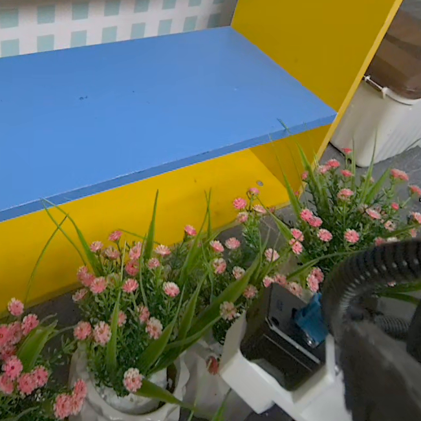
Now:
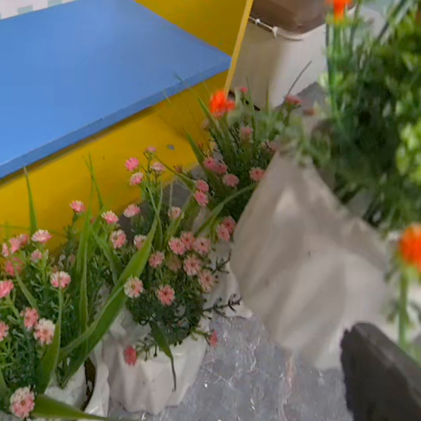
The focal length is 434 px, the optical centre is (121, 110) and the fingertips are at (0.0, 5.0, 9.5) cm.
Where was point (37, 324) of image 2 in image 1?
[148, 320]
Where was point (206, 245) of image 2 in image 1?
[296, 290]
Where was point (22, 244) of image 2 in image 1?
[143, 252]
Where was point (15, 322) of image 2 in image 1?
[132, 314]
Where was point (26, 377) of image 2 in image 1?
[132, 360]
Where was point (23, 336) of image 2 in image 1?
[136, 327]
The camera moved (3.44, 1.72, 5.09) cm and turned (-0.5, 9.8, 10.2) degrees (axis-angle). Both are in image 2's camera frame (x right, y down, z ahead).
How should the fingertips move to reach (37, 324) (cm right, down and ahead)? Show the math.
Same point in image 1: (148, 320)
Lens distortion: small
Without the rotation = (148, 320) rotated by (0.5, -9.8, -10.2) degrees = (110, 313)
Shift in x = 110 - 37 = 73 px
Pixels from centre = 110 - 121 = -11 px
Depth = (focal length * move right - pixels from centre * move ahead) / shift = (434 * 3.44 - (-11) * 5.09) / 73 = (1492.96 - (-55.99)) / 73 = 1548.95 / 73 = 21.2 cm
Right of the camera: about -4.1 cm
Down from the camera: about 9.8 cm
From the fingertips = (right, down, depth) - fingertips = (-4.1, 9.8, 21.2) - (0.0, 5.0, 9.5) = (-4.1, 4.8, 11.7) cm
Between the fingers? no
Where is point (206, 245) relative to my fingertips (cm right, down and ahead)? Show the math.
Same point in image 1: (296, 290)
Lens distortion: small
Without the rotation = (296, 290) rotated by (0.5, -9.8, -10.2) degrees = (241, 250)
Shift in x = 241 - 206 = 35 px
Pixels from centre = 241 - 121 = 120 px
Depth = (focal length * move right - pixels from centre * move ahead) / shift = (434 * 3.44 - 120 * 5.09) / 35 = (1492.96 - 610.8) / 35 = 882.16 / 35 = 25.2 cm
Right of the camera: about 4.9 cm
Down from the camera: about 7.3 cm
From the fingertips = (right, down, depth) - fingertips = (4.9, 7.3, 25.2) - (0.0, 5.0, 9.5) = (4.9, 2.3, 15.7) cm
Between the fingers? no
